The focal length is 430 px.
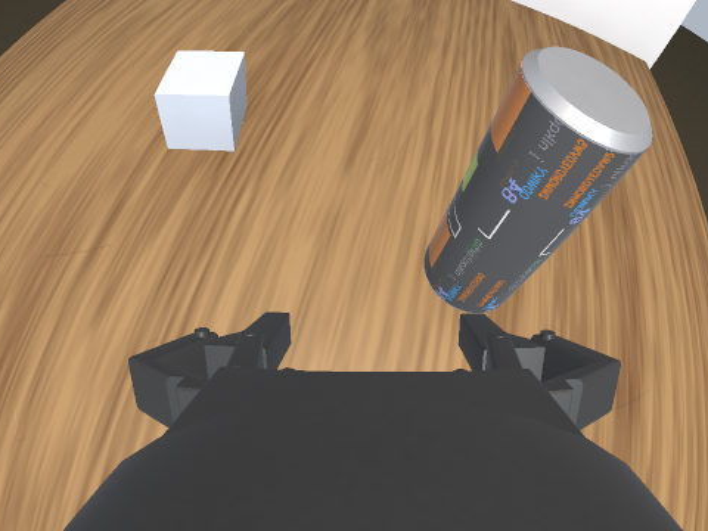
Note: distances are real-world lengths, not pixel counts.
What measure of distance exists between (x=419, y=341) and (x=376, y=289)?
3.5 centimetres

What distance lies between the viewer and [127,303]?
20.1 cm

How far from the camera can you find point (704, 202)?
1592 millimetres

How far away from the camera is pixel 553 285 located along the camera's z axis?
24.0 centimetres

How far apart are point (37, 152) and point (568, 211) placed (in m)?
0.322

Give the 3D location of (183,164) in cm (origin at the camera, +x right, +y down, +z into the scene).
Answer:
(-10.6, -6.2, 24.8)

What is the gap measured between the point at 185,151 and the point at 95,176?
0.062m

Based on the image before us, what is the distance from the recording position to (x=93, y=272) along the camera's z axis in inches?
8.11

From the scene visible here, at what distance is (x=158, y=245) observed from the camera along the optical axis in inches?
8.63

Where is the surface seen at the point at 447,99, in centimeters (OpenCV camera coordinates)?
(7.1, -12.9, 31.0)

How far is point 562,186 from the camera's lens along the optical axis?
129mm

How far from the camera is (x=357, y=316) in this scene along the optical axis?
215 mm

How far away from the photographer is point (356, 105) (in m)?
0.292

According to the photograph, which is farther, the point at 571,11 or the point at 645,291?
the point at 571,11

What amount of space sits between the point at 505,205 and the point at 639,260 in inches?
7.30

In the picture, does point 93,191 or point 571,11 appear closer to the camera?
point 93,191
